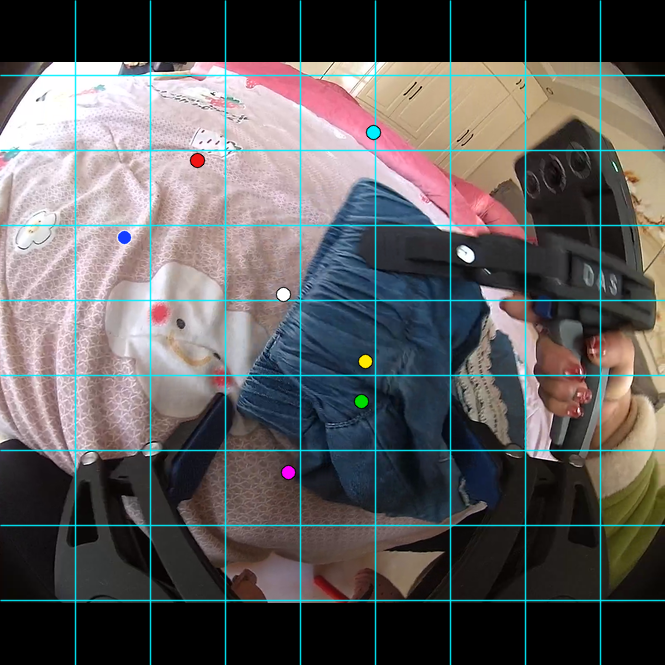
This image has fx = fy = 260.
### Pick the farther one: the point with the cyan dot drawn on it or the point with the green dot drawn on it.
the point with the cyan dot drawn on it

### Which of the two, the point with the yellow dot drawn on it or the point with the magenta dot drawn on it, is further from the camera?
the point with the magenta dot drawn on it

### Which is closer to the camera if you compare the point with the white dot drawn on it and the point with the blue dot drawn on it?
the point with the blue dot drawn on it

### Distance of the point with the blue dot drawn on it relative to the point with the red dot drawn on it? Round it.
about 5 inches

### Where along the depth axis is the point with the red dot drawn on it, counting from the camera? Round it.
about 7 inches

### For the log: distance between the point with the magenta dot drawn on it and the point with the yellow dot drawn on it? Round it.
about 3 inches

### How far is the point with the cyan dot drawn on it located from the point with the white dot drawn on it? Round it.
about 28 inches

